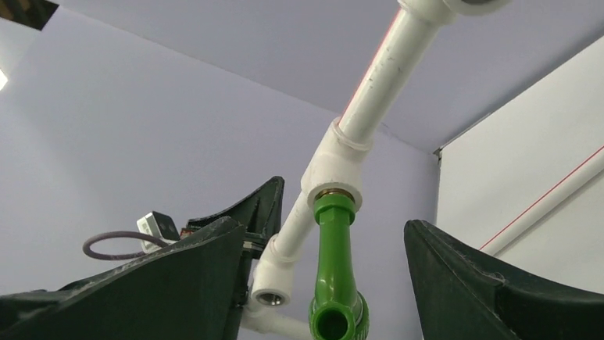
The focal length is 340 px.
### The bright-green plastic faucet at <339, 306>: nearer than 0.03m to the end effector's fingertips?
No

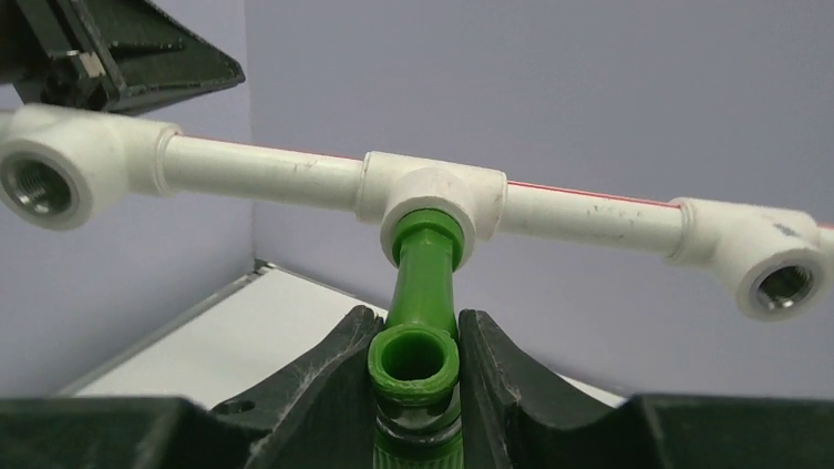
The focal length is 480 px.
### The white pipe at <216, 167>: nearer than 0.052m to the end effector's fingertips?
No

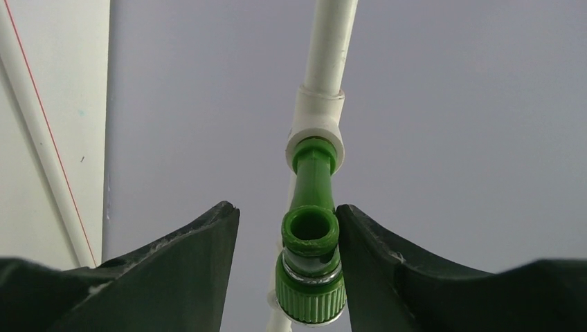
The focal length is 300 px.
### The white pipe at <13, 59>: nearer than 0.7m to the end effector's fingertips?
Yes

